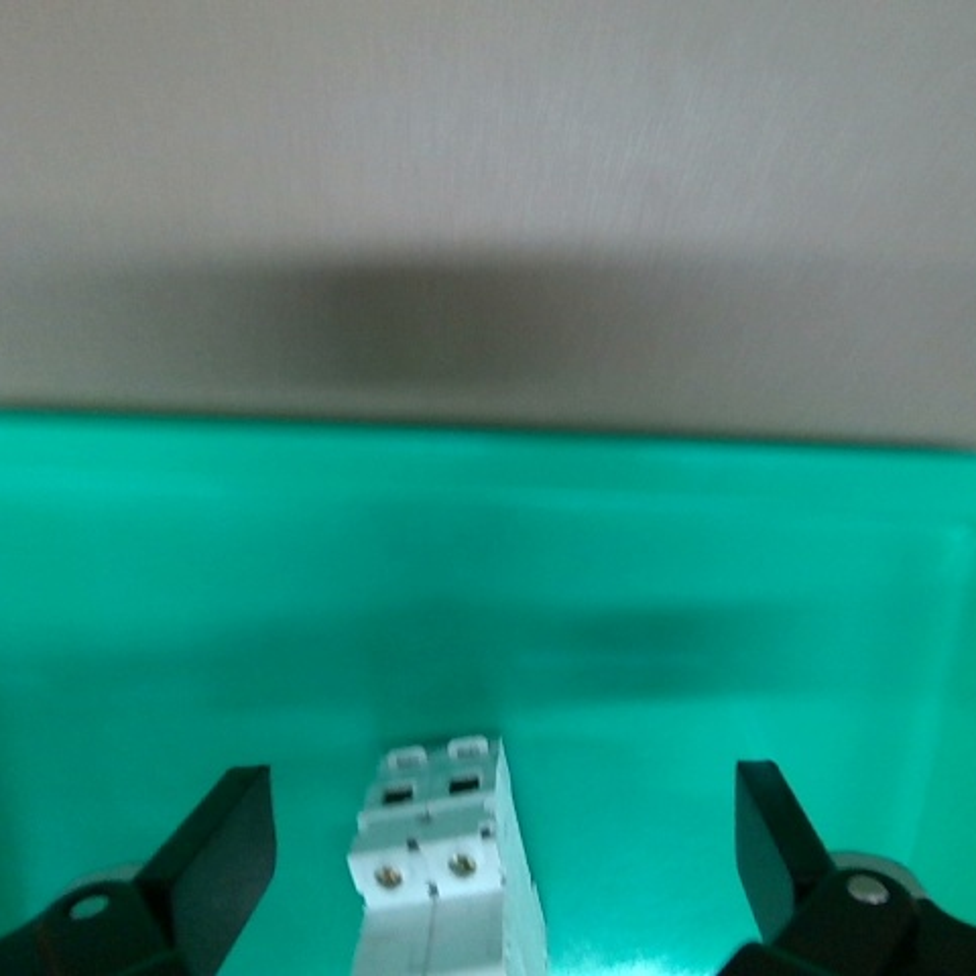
Q1. How far do I need to slide sideways to line up with the breaker near (446, 867) in centimetres?
A1. left: 1.5

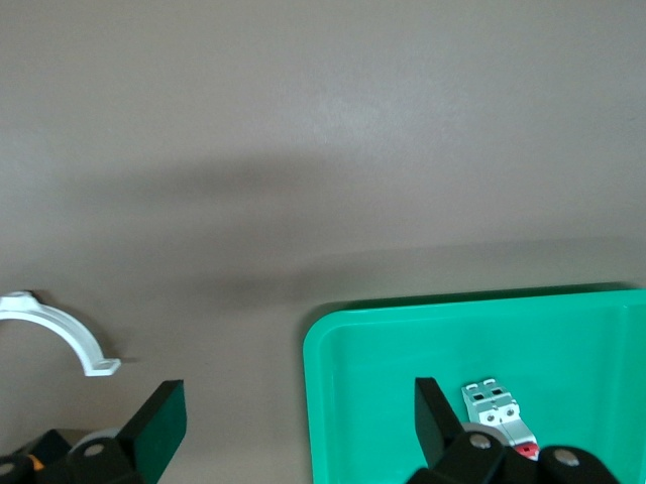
Q2. How far do I need to slide sideways to line up with the breaker near (500, 411) in centimetres?
A2. right: 16.4

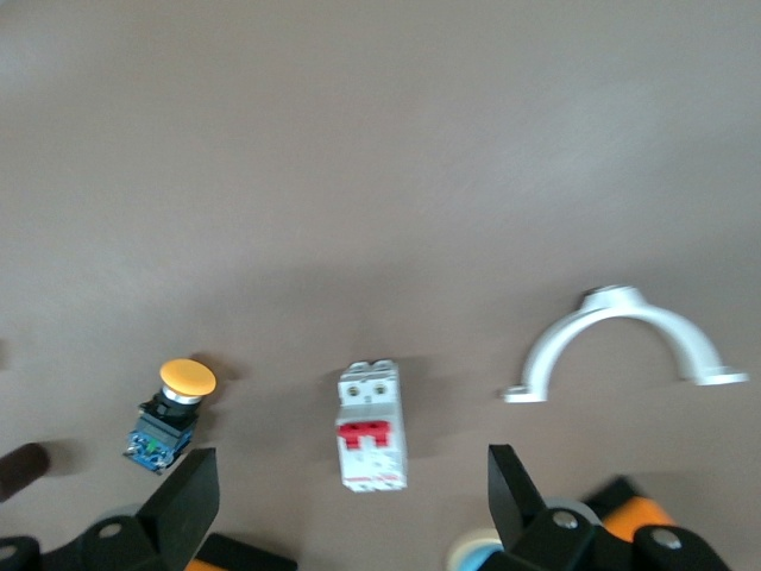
Q3. How far do I need to slide sideways to line up with the circuit breaker near (371, 426) in centimetres?
A3. right: 0.5

